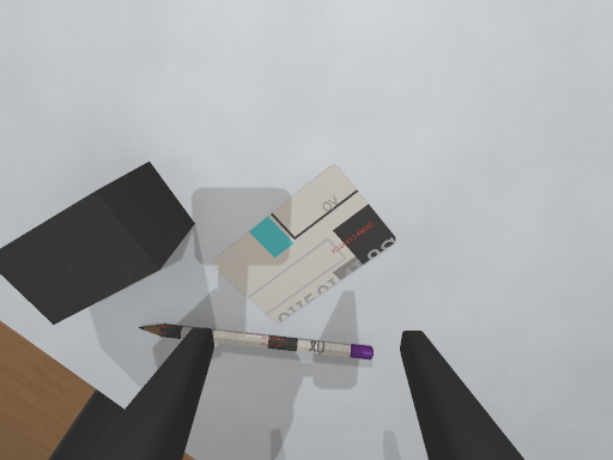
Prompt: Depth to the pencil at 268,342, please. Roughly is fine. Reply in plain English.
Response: From the lens, the pencil at 268,342 is about 20 centimeters away.

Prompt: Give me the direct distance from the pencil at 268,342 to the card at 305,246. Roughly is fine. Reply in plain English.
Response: The actual distance between the pencil at 268,342 and the card at 305,246 is close to 6 centimeters.

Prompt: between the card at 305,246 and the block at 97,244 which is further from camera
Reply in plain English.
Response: Ranking the card at 305,246 and the block at 97,244 by depth, the farther comes out as the card.

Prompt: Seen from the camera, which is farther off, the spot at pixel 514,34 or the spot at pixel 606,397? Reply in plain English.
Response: From the camera's viewpoint, the farther of the spot at pixel 514,34 and the spot at pixel 606,397 is the spot at pixel 606,397.

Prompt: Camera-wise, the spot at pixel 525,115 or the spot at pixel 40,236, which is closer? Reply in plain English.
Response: Comparing the spot at pixel 525,115 and the spot at pixel 40,236, the smaller distance from the camera belongs to the spot at pixel 40,236.

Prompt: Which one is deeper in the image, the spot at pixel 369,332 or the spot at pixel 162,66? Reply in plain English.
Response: In terms of distance to the camera, between the spot at pixel 162,66 and the spot at pixel 369,332 the larger belongs to the spot at pixel 369,332.

